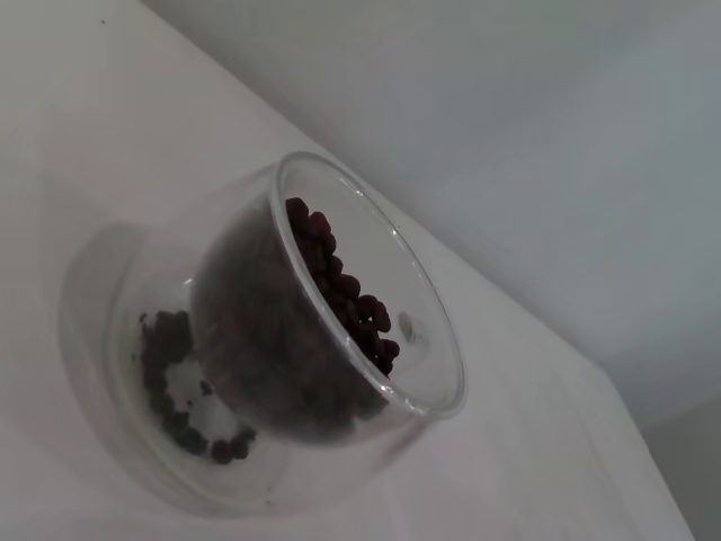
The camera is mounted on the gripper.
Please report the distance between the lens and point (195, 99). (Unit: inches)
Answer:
13.9 inches
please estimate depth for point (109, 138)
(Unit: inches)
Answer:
10.7 inches
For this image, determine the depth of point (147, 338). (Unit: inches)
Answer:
8.6 inches
